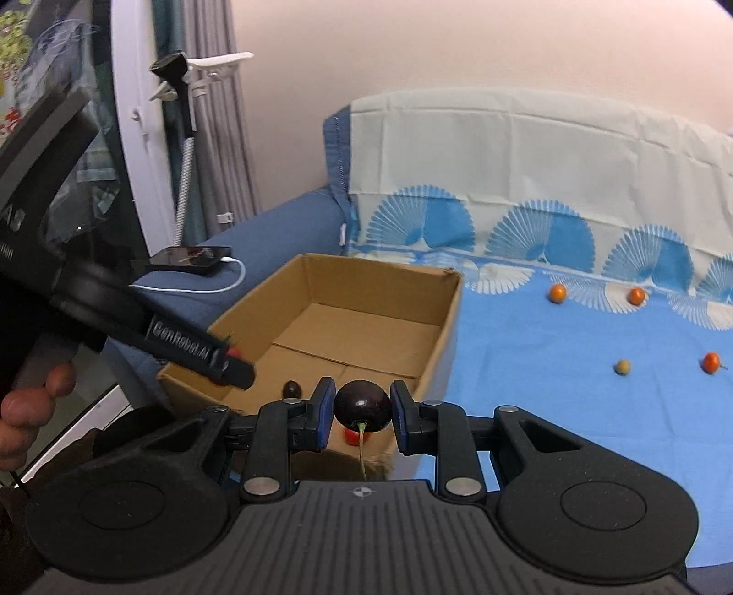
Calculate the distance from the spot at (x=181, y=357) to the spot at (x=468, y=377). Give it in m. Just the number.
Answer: 0.434
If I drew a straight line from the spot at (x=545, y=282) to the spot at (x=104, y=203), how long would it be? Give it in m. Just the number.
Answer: 1.712
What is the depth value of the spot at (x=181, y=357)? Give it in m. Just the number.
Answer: 0.129
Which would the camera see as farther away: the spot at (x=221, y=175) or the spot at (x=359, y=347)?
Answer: spot at (x=221, y=175)
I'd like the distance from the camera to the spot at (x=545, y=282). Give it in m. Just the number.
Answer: 0.673
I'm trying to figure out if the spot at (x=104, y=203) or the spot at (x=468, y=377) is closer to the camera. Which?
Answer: spot at (x=468, y=377)
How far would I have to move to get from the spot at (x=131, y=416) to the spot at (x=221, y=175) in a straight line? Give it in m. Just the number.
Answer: 0.865
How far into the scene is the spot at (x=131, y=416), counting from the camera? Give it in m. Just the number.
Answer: 0.367
